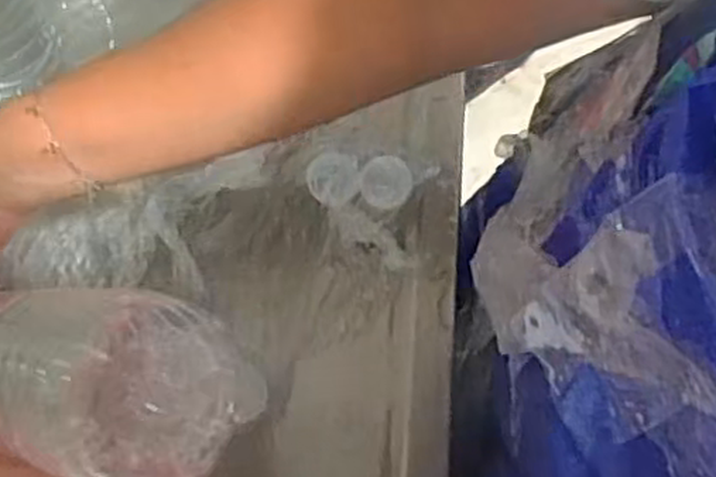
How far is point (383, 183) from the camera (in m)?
0.49
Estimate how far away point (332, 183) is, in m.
0.49
